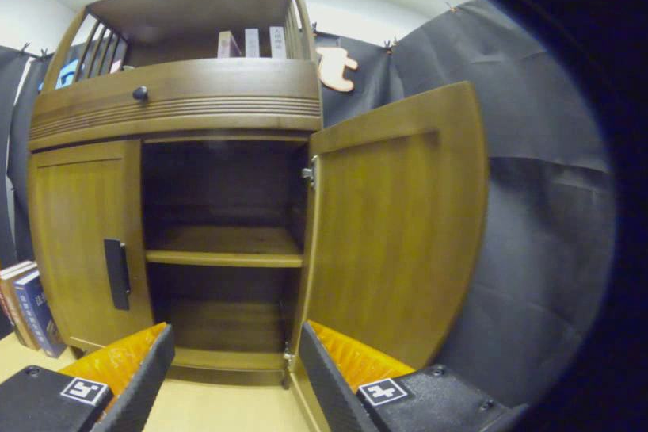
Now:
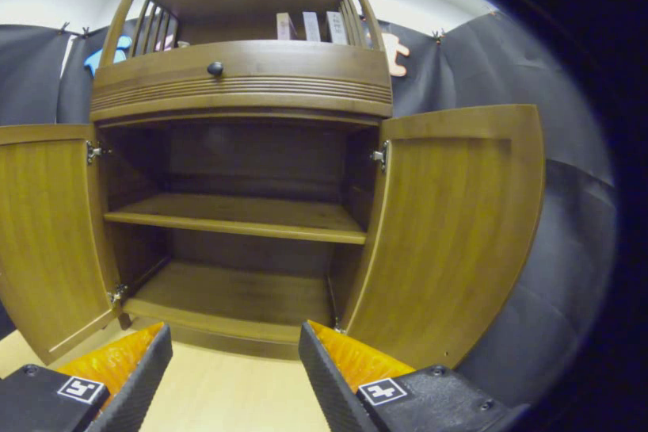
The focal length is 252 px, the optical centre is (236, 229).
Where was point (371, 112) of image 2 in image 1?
[299, 128]
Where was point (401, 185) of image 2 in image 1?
[330, 200]
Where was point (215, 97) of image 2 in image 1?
[141, 122]
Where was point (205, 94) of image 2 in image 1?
[133, 120]
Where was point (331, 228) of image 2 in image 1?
[267, 253]
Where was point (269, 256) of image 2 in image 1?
[216, 283]
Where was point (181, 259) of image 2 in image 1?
hidden
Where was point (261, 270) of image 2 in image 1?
[210, 297]
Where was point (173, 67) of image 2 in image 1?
[106, 93]
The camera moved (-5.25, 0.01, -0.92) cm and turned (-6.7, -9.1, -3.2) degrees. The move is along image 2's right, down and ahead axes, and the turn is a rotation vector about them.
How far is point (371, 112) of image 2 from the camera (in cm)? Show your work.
In image 1: (299, 128)
Lens distortion: too large to triangulate
Depth ≈ 31.1 cm
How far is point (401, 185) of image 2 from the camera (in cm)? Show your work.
In image 1: (330, 200)
Lens distortion: too large to triangulate
Depth ≈ 28.2 cm
